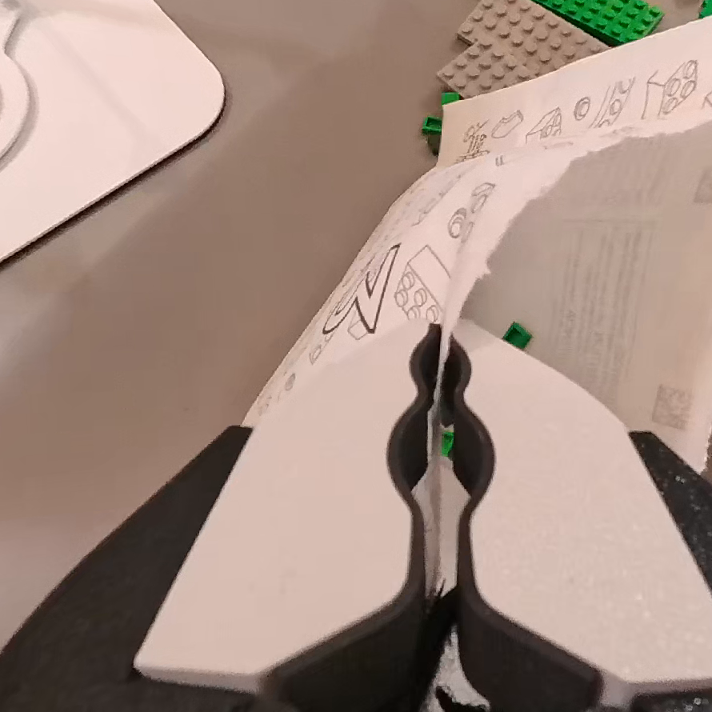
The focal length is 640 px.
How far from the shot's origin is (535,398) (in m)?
0.099

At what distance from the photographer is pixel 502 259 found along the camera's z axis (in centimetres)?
15.3

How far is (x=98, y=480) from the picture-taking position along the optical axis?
0.254 metres

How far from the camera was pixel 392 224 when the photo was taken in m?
0.197

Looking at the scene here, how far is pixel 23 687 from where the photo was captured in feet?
0.217

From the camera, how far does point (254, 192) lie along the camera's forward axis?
294 mm

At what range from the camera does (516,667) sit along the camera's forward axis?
0.067 metres
